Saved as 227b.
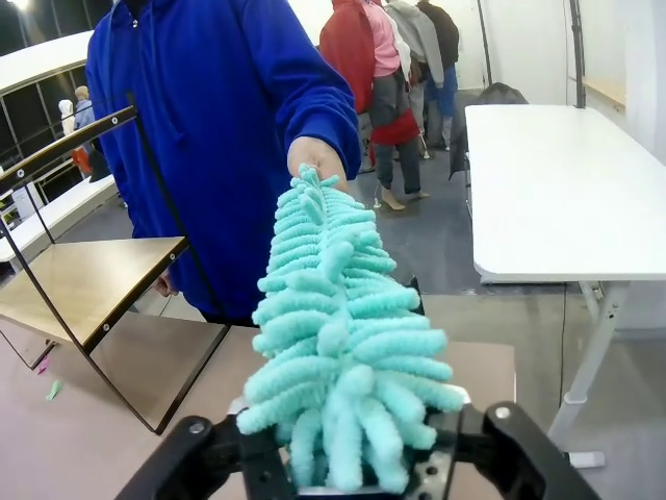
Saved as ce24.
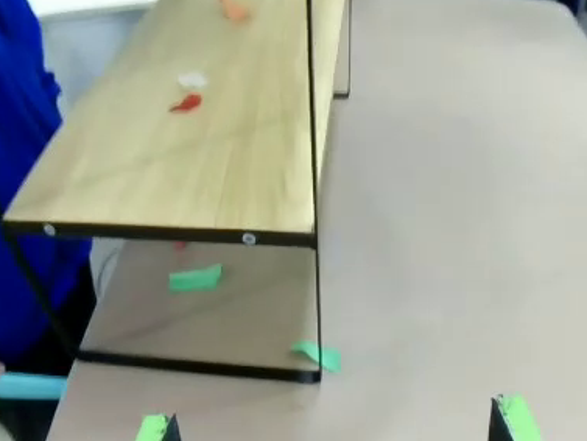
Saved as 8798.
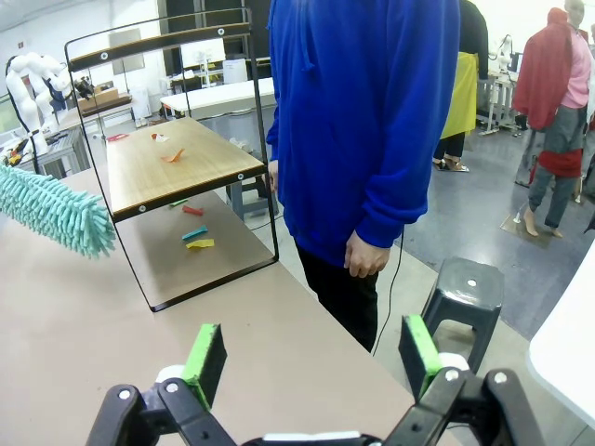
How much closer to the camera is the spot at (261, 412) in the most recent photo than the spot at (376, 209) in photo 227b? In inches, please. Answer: 91.4 in
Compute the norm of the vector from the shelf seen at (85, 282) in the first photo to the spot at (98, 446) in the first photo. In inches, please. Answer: 8.8 in
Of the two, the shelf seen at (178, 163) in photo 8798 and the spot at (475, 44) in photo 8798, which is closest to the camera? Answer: the shelf seen at (178, 163) in photo 8798
